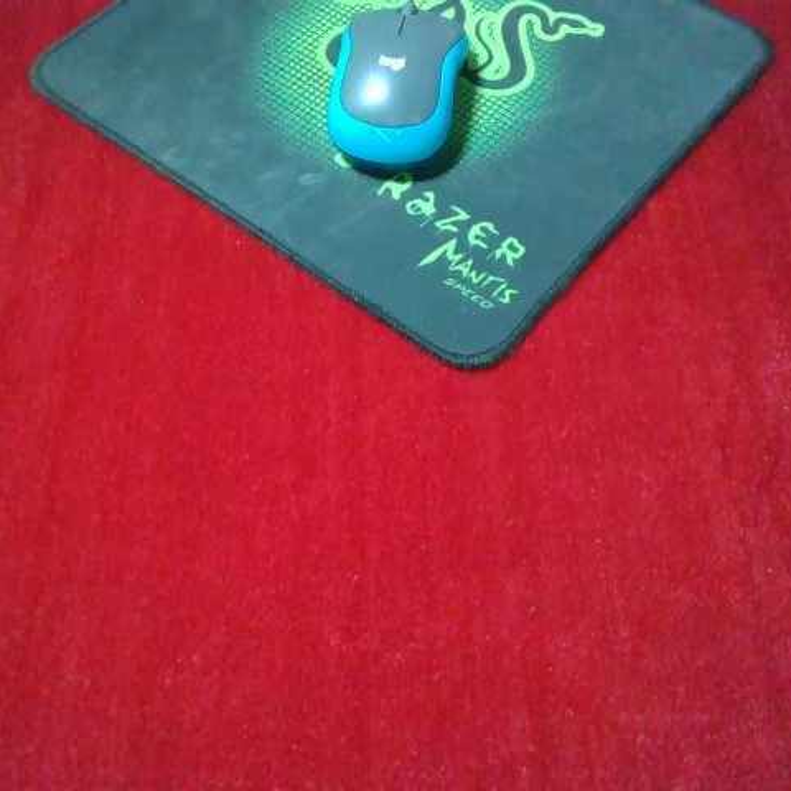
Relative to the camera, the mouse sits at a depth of 42.9 centimetres.
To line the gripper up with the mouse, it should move 2.0 centimetres right and 4.2 centimetres up.
